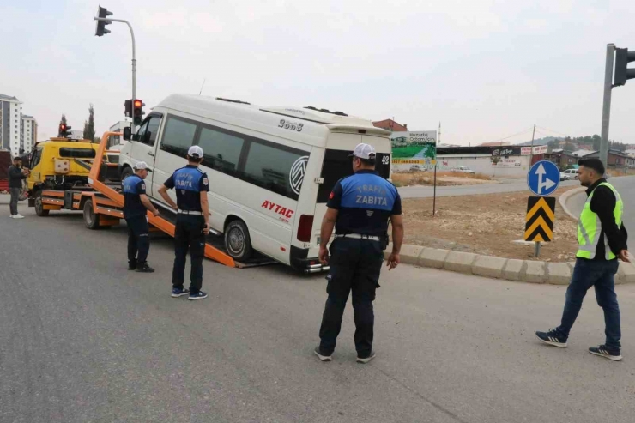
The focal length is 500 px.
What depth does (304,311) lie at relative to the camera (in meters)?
6.10

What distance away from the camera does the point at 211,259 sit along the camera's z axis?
9000 mm

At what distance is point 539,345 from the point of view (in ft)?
17.0

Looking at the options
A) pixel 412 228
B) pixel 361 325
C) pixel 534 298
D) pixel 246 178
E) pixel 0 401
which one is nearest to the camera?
pixel 0 401

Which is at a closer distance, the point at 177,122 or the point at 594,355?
the point at 594,355

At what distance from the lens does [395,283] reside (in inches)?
309

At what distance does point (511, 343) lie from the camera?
205 inches

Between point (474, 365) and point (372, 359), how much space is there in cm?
91

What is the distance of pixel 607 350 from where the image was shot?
4.82 meters

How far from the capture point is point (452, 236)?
11.5 meters

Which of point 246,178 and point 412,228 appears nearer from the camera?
point 246,178

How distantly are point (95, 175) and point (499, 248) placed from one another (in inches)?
349

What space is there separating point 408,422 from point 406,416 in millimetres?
84

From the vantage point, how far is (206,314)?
5730mm

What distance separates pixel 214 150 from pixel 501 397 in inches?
264

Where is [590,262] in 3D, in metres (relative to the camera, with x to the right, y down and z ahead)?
(2.65, 0.49, 4.89)

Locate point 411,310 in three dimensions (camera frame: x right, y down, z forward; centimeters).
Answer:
(118, 124, 635)

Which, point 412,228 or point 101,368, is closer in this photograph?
point 101,368

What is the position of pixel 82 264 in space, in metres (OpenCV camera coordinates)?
(-3.79, 0.86, 8.14)

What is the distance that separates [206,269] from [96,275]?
1.66 metres

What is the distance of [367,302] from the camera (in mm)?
4520

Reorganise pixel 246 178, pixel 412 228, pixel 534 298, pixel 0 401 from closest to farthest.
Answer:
pixel 0 401 < pixel 534 298 < pixel 246 178 < pixel 412 228

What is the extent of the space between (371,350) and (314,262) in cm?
353
